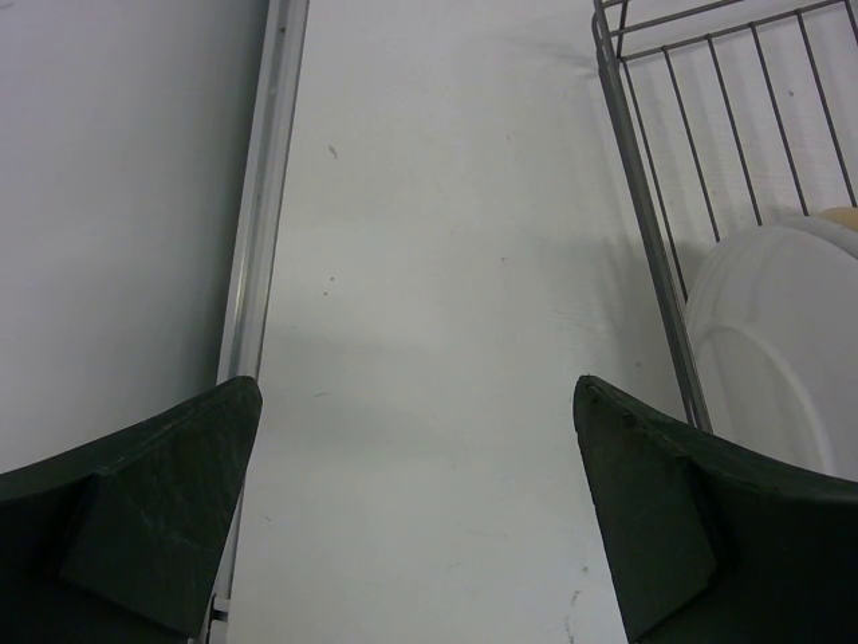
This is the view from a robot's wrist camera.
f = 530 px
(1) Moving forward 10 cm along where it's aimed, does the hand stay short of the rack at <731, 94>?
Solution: Yes
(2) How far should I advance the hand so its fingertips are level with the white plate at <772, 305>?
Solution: ~8.0 cm
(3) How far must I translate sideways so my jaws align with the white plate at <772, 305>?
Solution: Right 16.5 cm
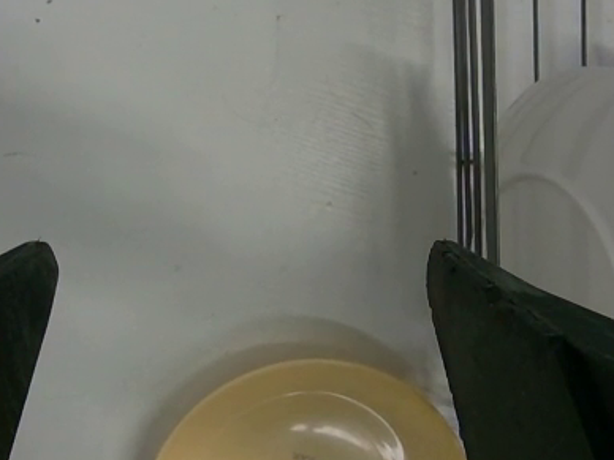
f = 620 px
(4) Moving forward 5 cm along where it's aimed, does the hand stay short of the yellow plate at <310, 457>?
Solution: No
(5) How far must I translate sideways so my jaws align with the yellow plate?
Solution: Right 3.7 cm
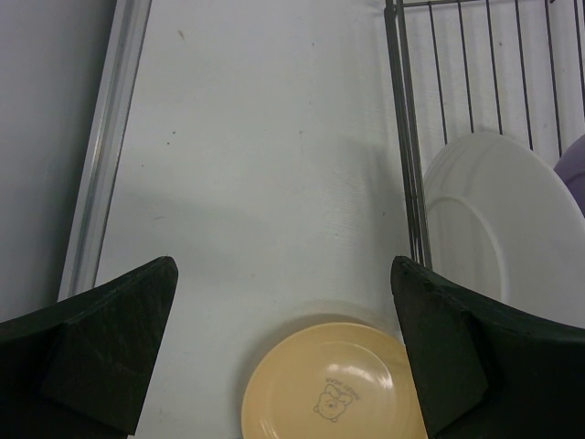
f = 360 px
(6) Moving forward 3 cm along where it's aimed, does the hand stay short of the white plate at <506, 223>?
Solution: Yes
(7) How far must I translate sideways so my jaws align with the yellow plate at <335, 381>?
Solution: Right 5.0 cm
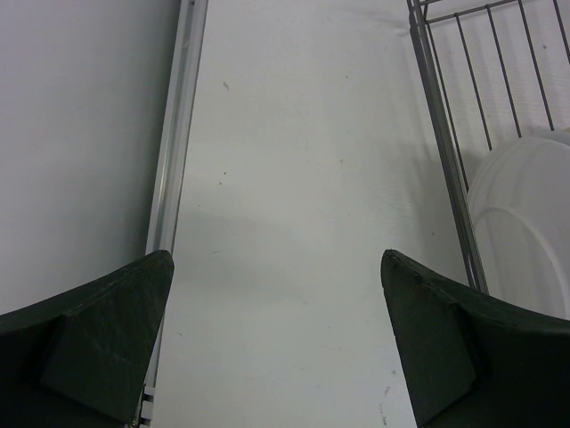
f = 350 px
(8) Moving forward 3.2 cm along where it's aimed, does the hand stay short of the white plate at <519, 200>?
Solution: Yes
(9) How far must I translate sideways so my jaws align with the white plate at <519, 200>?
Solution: Right 16.7 cm
